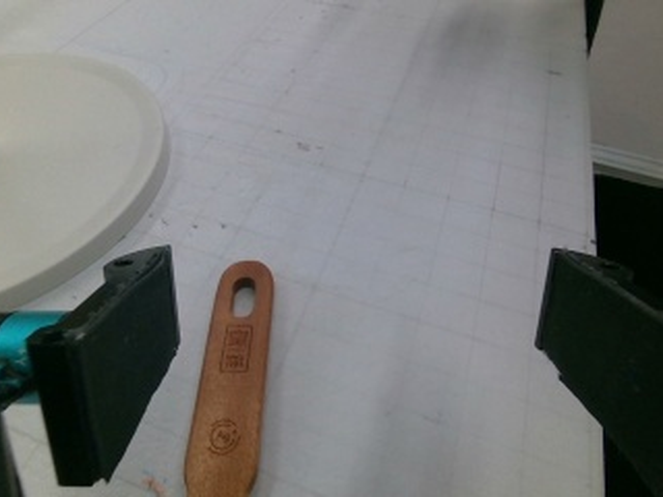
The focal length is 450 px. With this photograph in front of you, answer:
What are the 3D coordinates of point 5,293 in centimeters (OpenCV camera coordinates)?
(-13.9, 1.9, 18.4)

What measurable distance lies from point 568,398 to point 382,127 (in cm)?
17.9

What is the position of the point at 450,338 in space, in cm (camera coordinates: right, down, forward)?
(5.0, 3.8, 19.3)

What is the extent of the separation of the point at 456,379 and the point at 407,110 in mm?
180

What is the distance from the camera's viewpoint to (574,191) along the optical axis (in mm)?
253

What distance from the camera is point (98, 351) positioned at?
0.222ft

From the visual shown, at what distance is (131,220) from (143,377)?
0.16 meters

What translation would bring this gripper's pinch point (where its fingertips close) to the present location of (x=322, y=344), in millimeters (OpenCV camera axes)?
(-9, 33, 74)

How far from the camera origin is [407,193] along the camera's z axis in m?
0.24

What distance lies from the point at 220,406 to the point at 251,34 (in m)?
0.29

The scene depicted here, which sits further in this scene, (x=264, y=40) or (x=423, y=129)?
(x=264, y=40)

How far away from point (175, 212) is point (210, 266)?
1.64 inches

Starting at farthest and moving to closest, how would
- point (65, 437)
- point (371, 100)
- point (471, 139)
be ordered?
point (371, 100) → point (471, 139) → point (65, 437)

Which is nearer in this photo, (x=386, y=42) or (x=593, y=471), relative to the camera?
(x=593, y=471)

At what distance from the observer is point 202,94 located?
0.29m

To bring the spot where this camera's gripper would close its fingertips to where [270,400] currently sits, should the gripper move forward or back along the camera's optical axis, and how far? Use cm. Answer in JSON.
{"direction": "forward", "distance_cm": 5.9}

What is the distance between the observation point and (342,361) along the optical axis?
0.604 feet

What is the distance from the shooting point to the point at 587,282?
8.7 cm

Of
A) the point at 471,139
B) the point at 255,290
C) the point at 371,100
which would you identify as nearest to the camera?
the point at 255,290

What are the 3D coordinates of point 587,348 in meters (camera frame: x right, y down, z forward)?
(0.048, 0.019, 0.086)

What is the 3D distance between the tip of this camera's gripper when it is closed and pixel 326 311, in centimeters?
8.7

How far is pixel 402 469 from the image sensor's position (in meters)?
0.16

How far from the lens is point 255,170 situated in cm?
25.2

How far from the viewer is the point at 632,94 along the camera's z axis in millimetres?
1310

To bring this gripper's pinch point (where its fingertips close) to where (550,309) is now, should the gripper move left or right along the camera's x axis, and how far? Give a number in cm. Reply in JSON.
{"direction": "right", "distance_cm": 4.2}

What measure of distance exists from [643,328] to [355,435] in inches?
4.57

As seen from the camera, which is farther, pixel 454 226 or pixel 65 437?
pixel 454 226
